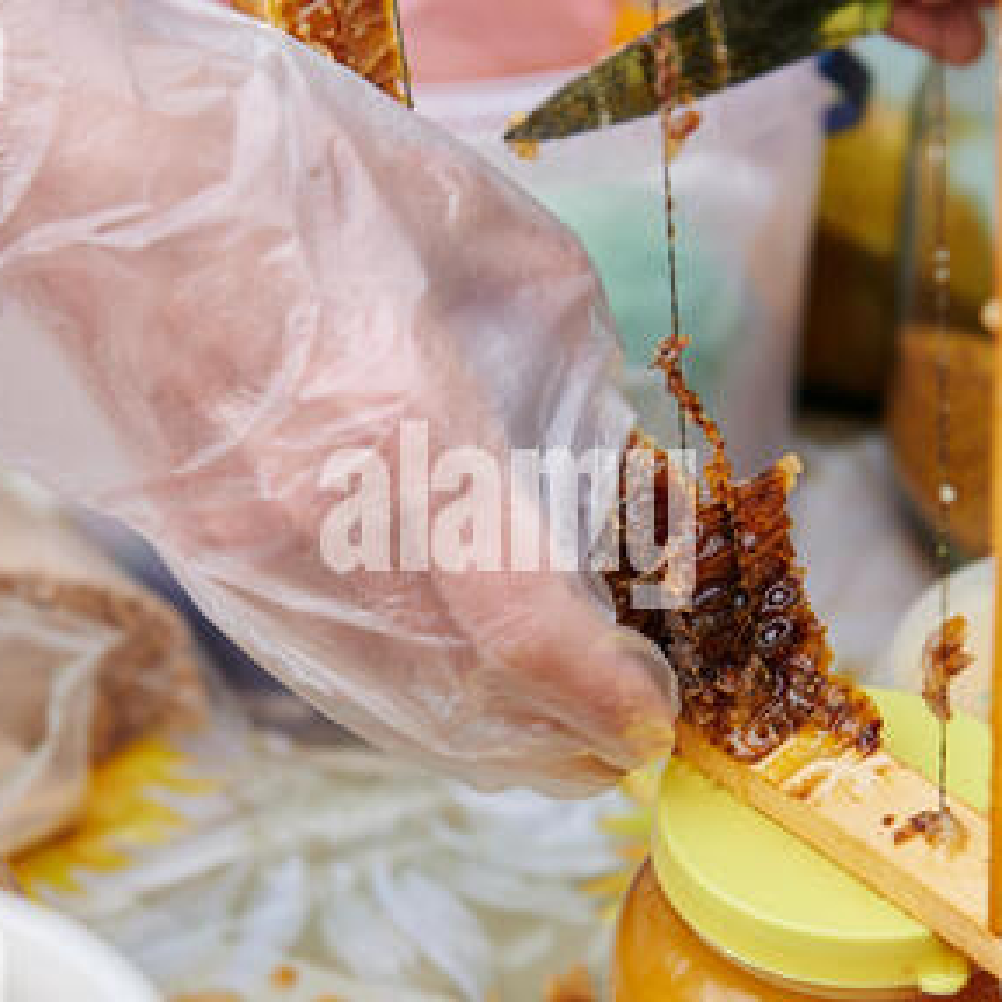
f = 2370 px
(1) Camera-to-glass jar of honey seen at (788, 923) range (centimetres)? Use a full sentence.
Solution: In camera coordinates, the glass jar of honey seen at (788, 923) has a depth of 58.0 centimeters.
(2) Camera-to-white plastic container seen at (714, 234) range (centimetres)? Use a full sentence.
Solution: In camera coordinates, the white plastic container seen at (714, 234) has a depth of 85.8 centimeters.
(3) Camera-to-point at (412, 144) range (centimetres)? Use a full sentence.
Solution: In camera coordinates, the point at (412, 144) has a depth of 60.3 centimeters.
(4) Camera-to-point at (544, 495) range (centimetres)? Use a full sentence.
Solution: In camera coordinates, the point at (544, 495) has a depth of 60.4 centimeters.
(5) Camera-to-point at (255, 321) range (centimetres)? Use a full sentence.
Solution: In camera coordinates, the point at (255, 321) has a depth of 59.3 centimeters.
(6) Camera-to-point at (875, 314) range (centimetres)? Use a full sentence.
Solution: In camera coordinates, the point at (875, 314) has a depth of 103.1 centimeters.
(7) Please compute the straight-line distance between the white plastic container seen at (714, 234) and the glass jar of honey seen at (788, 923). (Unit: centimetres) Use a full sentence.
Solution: Going straight from the white plastic container seen at (714, 234) to the glass jar of honey seen at (788, 923) covers 34.7 centimeters.
